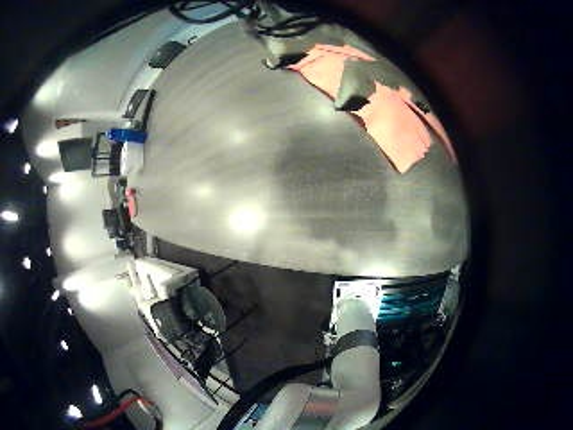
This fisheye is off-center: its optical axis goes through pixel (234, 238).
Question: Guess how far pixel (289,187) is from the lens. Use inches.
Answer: I'd estimate 8.8 in.

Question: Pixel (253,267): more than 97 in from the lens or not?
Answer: No

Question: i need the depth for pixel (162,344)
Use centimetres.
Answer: I'd say 190.4 cm.

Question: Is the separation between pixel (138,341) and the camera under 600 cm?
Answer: Yes

